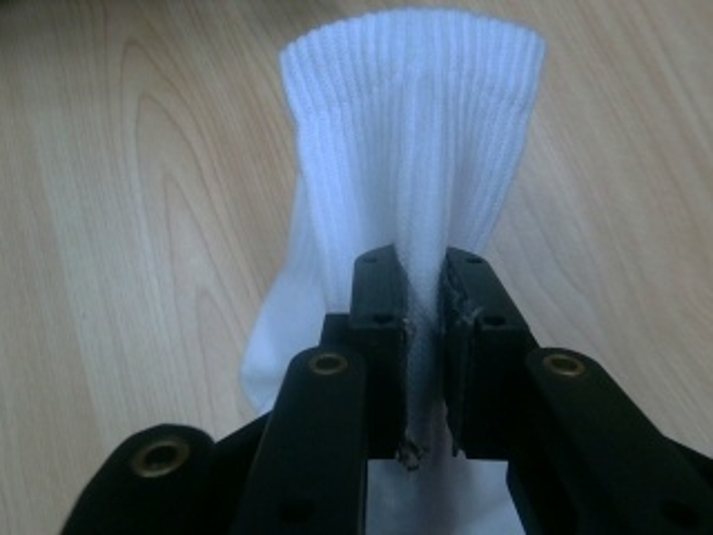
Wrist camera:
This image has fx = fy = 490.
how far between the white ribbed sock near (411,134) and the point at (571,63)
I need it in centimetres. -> The distance is about 13.9 centimetres.
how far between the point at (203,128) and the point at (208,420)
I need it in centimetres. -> The distance is about 11.4 centimetres.
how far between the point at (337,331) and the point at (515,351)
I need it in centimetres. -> The distance is about 2.9 centimetres.
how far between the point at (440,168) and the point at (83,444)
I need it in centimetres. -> The distance is about 15.1 centimetres.
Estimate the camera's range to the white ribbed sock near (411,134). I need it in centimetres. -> It's about 10.7 centimetres away.
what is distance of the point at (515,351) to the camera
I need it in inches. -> 3.0 inches.
